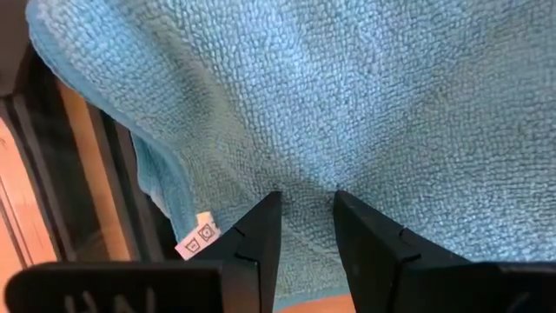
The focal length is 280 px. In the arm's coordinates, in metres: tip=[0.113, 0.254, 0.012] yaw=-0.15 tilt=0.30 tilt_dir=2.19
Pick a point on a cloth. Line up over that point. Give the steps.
Cloth: pixel (303, 199)
Spot straight below the gripper: (307, 207)
Gap right in the picture ≈ -0.001 m
Gap up in the picture ≈ 0.003 m
Picture right, in the arm's axes = (cos(yaw), sin(yaw)) = (cos(-0.15), sin(-0.15)) = (0.989, -0.149)
Picture up, in the arm's axes = (-sin(yaw), cos(yaw)) = (0.149, 0.989)
Move = gap right × picture right + gap up × picture up = -0.001 × (0.989, -0.149) + 0.003 × (0.149, 0.989) = (-0.001, 0.003) m
Goal = tip + move = (0.113, 0.254) + (-0.001, 0.003) = (0.112, 0.257) m
Distance to move = √((-0.001)² + 0.003²) = 0.003 m
Lined up to begin with (within 0.02 m)? 0.003 < 0.02, so yes
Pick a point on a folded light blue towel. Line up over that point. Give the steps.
Folded light blue towel: pixel (299, 174)
Spot straight below the gripper: (307, 207)
Gap right in the picture ≈ -0.003 m
Gap up in the picture ≈ 0.014 m
Picture right, in the arm's axes = (cos(yaw), sin(yaw)) = (cos(-0.15), sin(-0.15)) = (0.989, -0.149)
Picture up, in the arm's axes = (-sin(yaw), cos(yaw)) = (0.149, 0.989)
Move = gap right × picture right + gap up × picture up = -0.003 × (0.989, -0.149) + 0.014 × (0.149, 0.989) = (-0.001, 0.014) m
Goal = tip + move = (0.113, 0.254) + (-0.001, 0.014) = (0.112, 0.268) m
Distance to move = √((-0.001)² + 0.014²) = 0.014 m
Lined up to begin with (within 0.02 m)? 0.014 < 0.02, so yes
